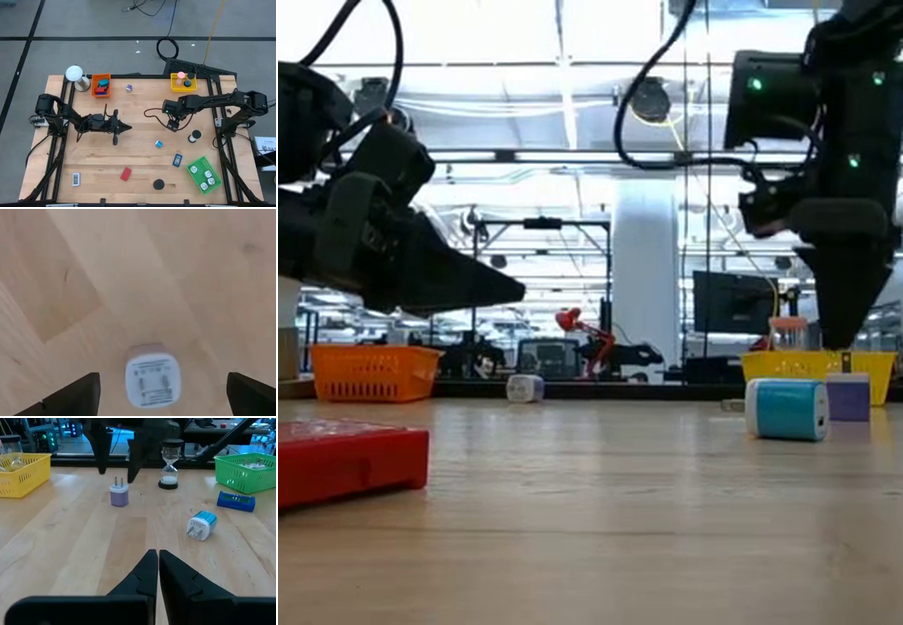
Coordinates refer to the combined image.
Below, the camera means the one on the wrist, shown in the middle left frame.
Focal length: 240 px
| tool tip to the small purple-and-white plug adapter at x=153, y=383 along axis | 1.3cm. |
